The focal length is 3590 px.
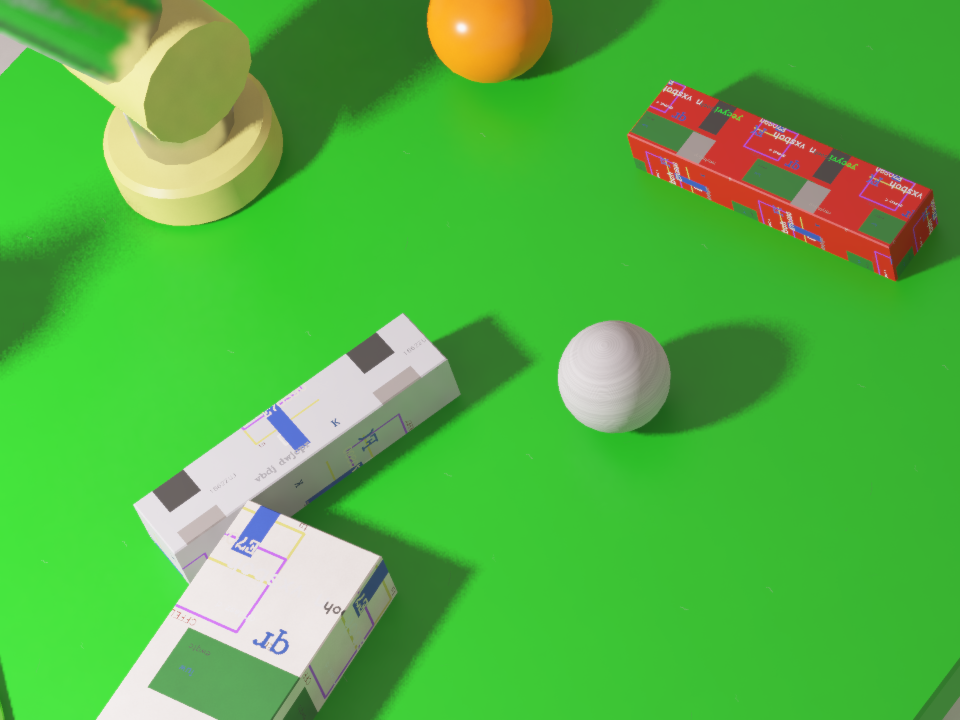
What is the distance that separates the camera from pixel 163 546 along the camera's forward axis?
6.595ft

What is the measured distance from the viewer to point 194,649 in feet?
6.379

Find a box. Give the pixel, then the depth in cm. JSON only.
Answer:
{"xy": [784, 179], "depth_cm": 204.9}

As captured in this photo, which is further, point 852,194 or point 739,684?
point 852,194

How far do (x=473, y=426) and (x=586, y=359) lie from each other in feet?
0.320

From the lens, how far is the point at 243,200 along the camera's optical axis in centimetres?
215.7

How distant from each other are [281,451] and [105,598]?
0.131 metres

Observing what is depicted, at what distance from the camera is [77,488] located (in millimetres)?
2072

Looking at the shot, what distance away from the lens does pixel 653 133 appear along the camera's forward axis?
208.8cm

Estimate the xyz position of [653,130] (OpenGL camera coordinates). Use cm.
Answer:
(10.1, 13.4, -209.0)

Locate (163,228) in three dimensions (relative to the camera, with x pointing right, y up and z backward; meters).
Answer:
(-0.191, 0.079, -2.169)

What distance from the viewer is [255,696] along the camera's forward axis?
1919 millimetres

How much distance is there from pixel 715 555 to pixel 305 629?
8.92 inches

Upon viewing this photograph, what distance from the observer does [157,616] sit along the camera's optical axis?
201.0cm

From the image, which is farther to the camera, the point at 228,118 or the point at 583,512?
the point at 228,118

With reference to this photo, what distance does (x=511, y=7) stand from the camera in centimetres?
212.8

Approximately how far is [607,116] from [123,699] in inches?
18.64
